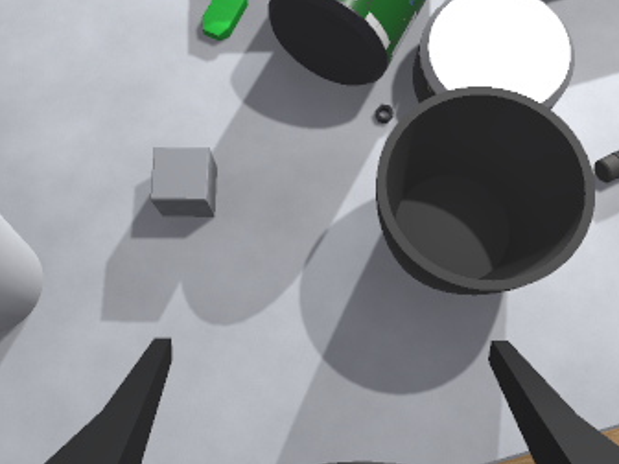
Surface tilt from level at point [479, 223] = 0 degrees
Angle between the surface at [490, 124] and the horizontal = 81 degrees
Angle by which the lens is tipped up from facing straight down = 17 degrees
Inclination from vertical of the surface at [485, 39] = 90 degrees
